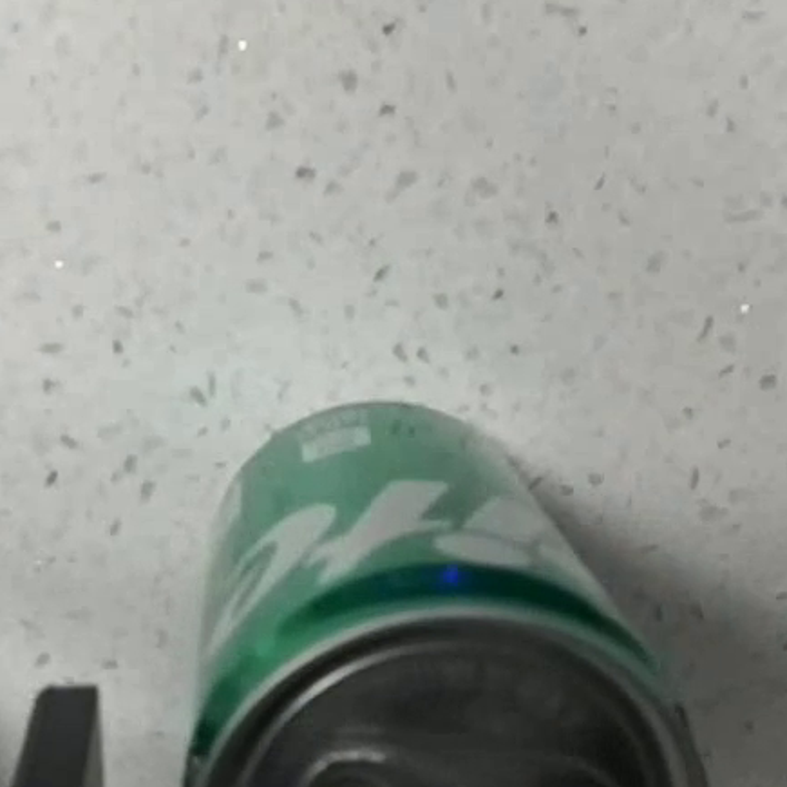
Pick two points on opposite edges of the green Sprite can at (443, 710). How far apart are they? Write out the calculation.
Real size ≈ 4.9 cm
Edge pixels: (194, 734), (667, 690)
Size in pixels = √((667 − 194)² + (734 − 690)²) = 475 px
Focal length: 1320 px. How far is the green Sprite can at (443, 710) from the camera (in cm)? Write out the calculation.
Distance = focal length × real size / size in pixels = 1320 × 4.9 / 475 = 13.6 cm
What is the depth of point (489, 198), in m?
0.218
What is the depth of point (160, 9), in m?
0.209
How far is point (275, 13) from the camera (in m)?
0.209
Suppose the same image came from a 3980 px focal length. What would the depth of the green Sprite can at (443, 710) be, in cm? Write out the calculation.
Distance = focal length × real size / size in pixels = 3980 × 4.9 / 475 = 41.1 cm
